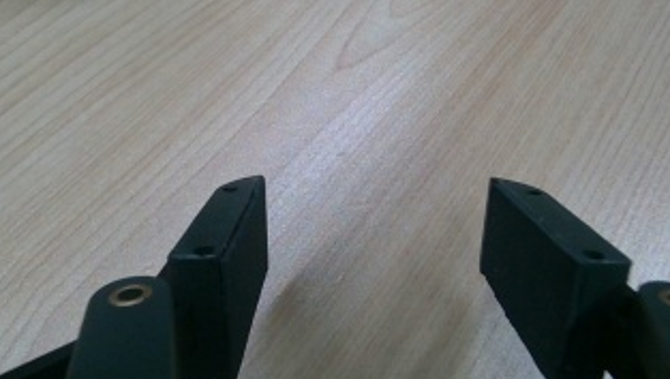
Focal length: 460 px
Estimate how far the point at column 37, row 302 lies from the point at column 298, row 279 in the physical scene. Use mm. 65
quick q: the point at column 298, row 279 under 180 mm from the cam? Yes.
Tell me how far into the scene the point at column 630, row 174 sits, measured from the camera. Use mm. 131
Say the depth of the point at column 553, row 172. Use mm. 132
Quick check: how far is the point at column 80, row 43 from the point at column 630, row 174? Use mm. 179
